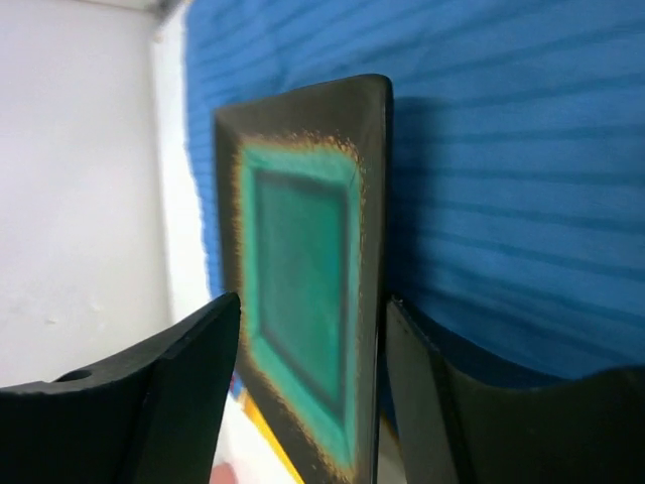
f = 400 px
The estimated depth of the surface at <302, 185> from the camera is 0.186 meters.
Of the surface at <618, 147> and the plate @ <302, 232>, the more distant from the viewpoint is the plate @ <302, 232>.
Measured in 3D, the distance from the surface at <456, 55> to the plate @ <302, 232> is 0.103 meters.
